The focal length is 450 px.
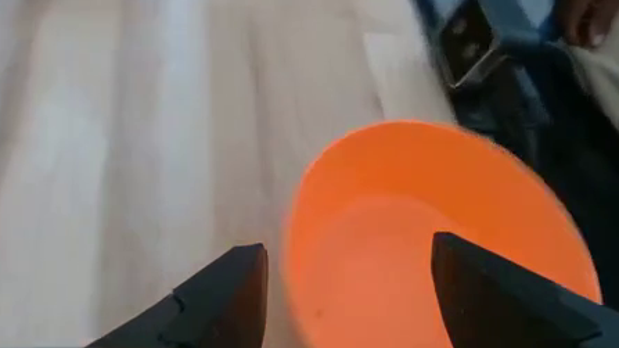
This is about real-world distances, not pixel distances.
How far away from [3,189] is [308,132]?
5.90 inches

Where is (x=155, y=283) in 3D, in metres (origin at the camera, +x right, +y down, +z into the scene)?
(-0.067, 0.048, 0.195)

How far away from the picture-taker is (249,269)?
0.282 ft

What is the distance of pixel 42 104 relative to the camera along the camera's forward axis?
220mm

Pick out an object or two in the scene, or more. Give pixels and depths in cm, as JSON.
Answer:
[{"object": "bowl", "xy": [377, 271], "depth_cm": 21.6}]

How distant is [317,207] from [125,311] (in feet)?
0.304

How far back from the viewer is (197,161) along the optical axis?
23.1cm

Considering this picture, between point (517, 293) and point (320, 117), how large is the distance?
19.8cm

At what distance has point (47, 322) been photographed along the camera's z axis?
0.176 meters

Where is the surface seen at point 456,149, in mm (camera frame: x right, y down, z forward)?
(70, -12, 213)

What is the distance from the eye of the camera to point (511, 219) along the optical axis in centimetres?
21.0

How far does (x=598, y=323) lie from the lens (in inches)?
2.48

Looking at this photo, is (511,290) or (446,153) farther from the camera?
(446,153)

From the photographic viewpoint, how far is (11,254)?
18.3cm

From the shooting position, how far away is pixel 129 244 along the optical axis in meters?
0.201

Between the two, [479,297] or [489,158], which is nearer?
[479,297]

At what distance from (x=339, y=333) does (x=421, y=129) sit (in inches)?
3.93

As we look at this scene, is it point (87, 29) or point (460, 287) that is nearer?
point (460, 287)
